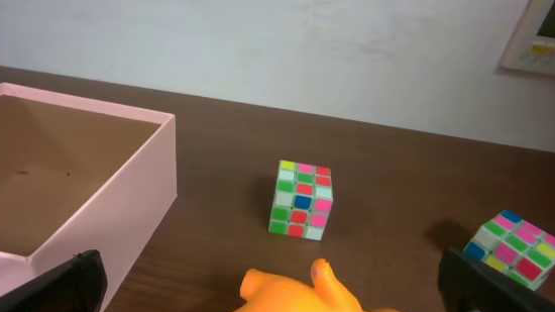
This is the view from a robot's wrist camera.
If the lens is focused on the yellow toy, should I tell the photographer to turn the focus nearer or farther to sharpen the cube at (303, 199)?
Farther
If a portrait-mode effect kept the foreground crisp and blurred the background, which of the yellow toy or the cube at (303, 199) would end up blurrier?
The cube
